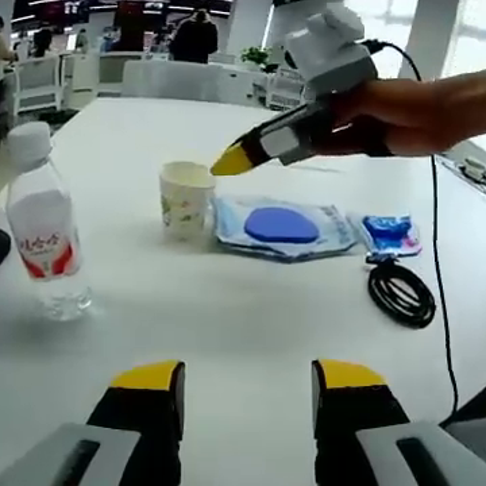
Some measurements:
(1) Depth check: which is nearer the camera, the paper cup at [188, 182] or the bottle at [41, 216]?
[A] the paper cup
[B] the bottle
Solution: [B] the bottle
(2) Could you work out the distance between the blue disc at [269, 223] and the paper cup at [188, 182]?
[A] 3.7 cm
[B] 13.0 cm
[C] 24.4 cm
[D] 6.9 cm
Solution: [B] 13.0 cm
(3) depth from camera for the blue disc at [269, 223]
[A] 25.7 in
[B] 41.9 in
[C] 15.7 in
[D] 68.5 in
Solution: [C] 15.7 in
